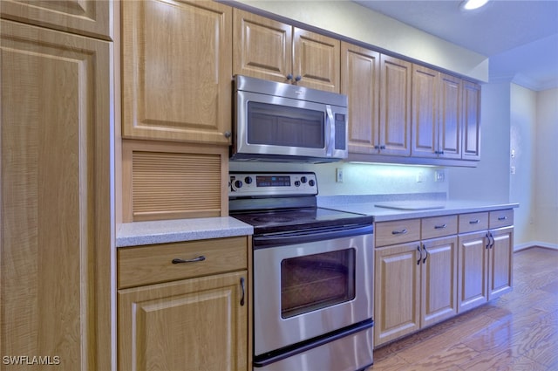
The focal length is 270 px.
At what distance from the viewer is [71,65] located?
2.85 ft

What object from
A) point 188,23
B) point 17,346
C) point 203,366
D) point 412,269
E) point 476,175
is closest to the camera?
point 17,346

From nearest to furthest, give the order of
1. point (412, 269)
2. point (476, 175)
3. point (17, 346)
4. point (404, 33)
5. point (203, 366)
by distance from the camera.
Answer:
point (17, 346), point (203, 366), point (412, 269), point (404, 33), point (476, 175)

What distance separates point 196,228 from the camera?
124 cm

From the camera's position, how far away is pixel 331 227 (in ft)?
4.91

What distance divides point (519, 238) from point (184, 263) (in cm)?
508

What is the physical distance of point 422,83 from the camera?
7.64ft

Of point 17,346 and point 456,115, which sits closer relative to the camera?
point 17,346

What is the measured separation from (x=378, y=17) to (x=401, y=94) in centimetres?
60

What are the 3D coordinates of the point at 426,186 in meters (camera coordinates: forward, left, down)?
(2.91, -1.58, 0.01)

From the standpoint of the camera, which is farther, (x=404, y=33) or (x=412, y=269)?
(x=404, y=33)

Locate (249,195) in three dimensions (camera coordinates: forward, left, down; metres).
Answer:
(1.77, 0.19, 0.06)

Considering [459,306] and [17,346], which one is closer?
[17,346]

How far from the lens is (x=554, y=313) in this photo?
2.30m

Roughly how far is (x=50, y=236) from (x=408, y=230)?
1844mm

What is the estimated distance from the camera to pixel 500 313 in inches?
91.1

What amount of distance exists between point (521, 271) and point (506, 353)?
2.13 m

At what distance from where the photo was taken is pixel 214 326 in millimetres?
1215

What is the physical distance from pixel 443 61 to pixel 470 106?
24.0 inches

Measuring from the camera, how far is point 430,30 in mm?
2271

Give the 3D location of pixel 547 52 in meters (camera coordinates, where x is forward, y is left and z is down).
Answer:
(3.08, -3.04, -1.50)

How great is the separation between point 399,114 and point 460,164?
1.05 metres

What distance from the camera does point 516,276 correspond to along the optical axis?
3.17 metres
